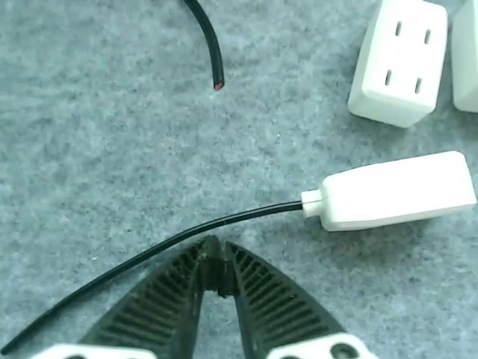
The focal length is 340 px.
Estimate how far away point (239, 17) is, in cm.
15.8
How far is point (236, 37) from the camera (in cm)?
15.7
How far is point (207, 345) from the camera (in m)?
0.13
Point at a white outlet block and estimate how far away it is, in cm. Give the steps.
Pixel: (399, 60)
Endpoints: (360, 51), (441, 71)
Apparent size = sqrt((441 - 360)**2 + (71 - 51)**2) = 83 px
Real size ~ 3.2 cm
Distance = focal length * real size / apparent size = 340 * 3.2 / 83 = 13.1 cm
